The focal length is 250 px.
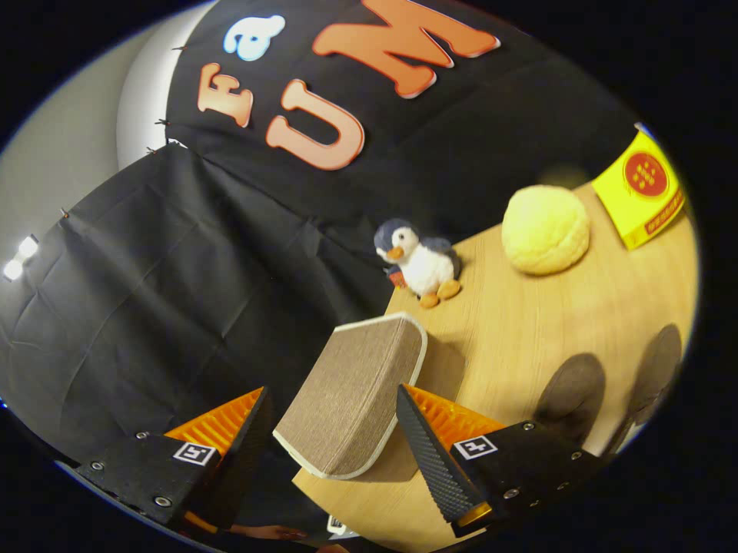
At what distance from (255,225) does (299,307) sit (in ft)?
1.409

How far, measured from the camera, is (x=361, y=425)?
0.234m

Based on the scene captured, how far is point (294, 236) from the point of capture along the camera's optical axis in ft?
3.239

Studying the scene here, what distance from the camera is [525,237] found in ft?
1.111

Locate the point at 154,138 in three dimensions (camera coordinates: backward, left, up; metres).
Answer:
(-0.865, 1.239, 1.006)

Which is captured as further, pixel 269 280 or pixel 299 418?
pixel 269 280

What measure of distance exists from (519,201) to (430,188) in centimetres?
34.7

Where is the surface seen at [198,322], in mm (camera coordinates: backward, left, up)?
(-696, 567, -177)

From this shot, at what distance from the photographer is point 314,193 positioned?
0.907 meters

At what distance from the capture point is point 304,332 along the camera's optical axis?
88.5 centimetres

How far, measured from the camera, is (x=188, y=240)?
0.787 m

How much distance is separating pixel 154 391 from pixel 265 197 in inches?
38.27

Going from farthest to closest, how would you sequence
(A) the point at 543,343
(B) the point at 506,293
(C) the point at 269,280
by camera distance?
(C) the point at 269,280
(B) the point at 506,293
(A) the point at 543,343

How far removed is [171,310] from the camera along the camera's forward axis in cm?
65.7

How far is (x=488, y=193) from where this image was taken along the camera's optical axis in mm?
595

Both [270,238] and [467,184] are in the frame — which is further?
[270,238]

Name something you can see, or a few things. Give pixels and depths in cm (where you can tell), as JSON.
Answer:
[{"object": "small penguin plush", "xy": [420, 263], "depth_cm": 54.5}, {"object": "storage box lid", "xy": [350, 399], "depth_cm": 27.6}, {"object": "round yellow plush ball", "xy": [546, 230], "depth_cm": 31.1}, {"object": "wooden table", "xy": [526, 338], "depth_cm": 33.0}, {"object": "yellow packet", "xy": [641, 188]}]

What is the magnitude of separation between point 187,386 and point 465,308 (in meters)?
0.837
